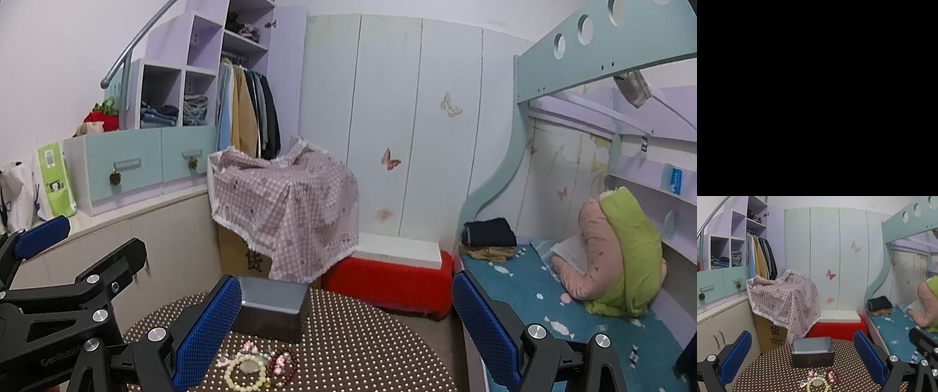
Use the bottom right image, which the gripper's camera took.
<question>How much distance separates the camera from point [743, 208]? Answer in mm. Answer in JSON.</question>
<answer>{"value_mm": 1011}</answer>
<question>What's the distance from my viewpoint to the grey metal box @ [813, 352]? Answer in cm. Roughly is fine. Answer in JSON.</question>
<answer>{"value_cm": 38}</answer>
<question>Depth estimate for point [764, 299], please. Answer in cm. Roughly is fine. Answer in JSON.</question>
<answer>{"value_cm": 106}</answer>
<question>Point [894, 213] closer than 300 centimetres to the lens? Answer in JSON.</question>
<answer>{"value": true}</answer>
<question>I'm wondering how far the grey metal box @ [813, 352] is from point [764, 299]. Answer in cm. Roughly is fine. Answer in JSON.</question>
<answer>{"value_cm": 83}</answer>
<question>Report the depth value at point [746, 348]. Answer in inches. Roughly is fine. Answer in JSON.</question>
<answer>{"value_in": 4}</answer>
